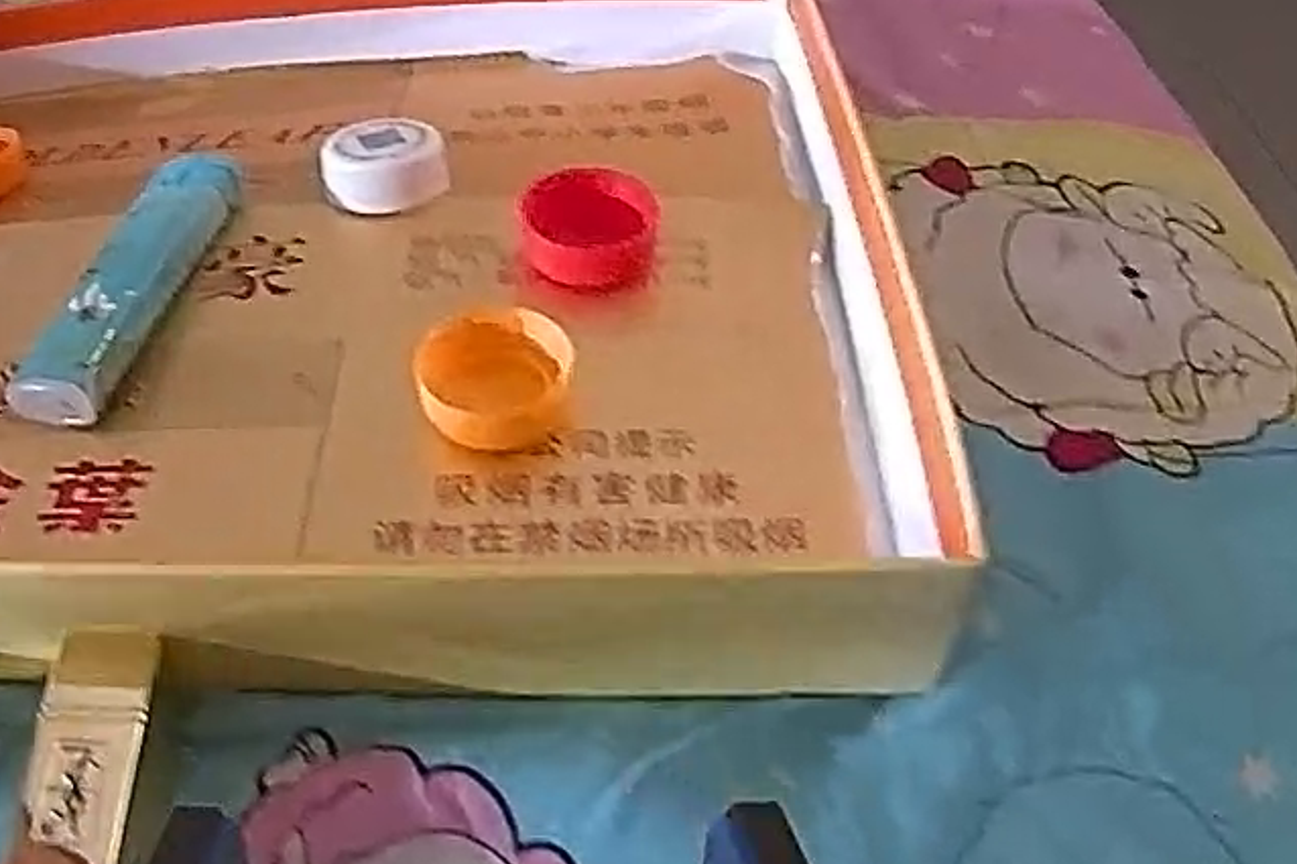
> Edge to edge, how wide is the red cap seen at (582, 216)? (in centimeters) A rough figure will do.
About 3cm.
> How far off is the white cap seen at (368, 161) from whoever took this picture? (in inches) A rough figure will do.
About 11in.
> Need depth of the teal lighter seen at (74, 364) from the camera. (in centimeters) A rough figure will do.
About 25cm.
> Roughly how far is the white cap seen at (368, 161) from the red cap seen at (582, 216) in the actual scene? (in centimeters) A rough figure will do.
About 5cm.
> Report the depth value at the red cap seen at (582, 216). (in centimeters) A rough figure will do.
About 28cm.
